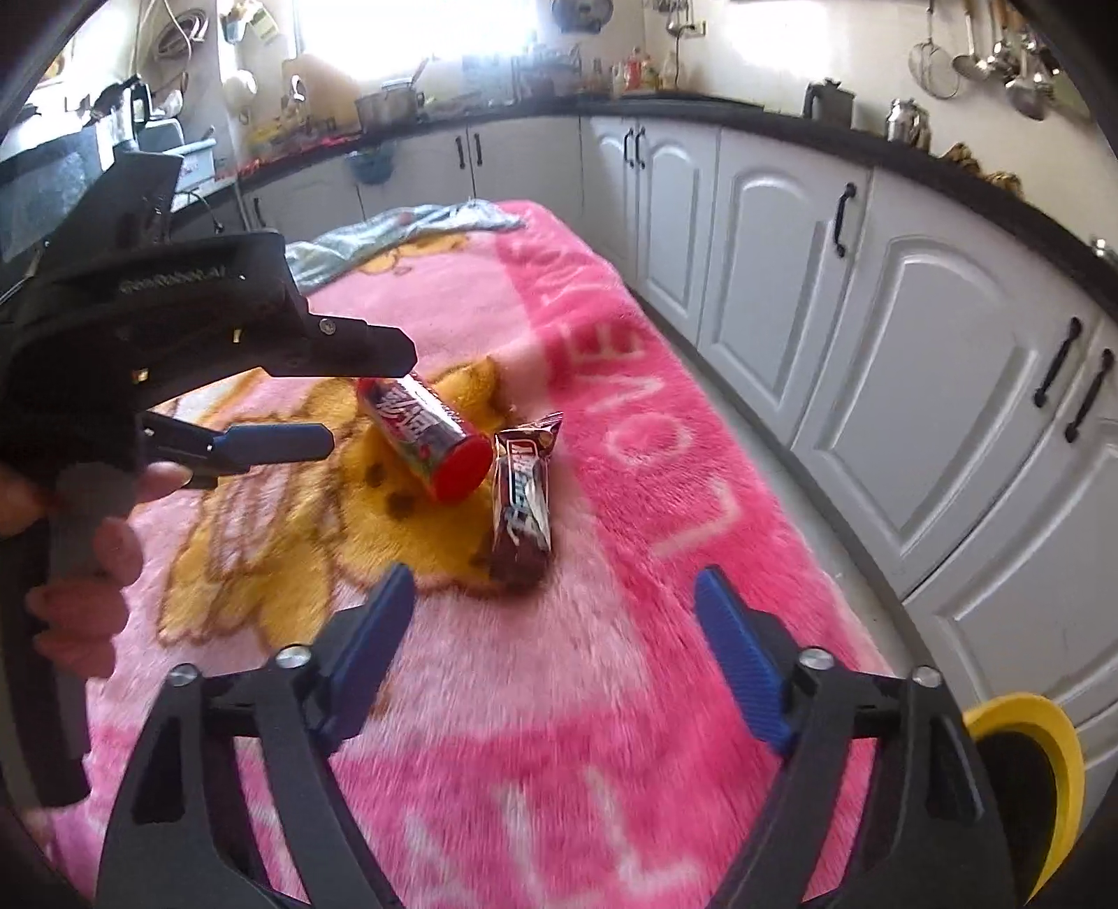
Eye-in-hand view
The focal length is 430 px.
Looking at the red-capped candy tube, how wide is it?
Answer: about 3.0cm
Quick one: the brown snack wrapper or the pink blanket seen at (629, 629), which is farther out from the camera?
Answer: the brown snack wrapper
How far is the red-capped candy tube seen at (426, 447) away from the pink blanket?
Answer: about 10.5cm
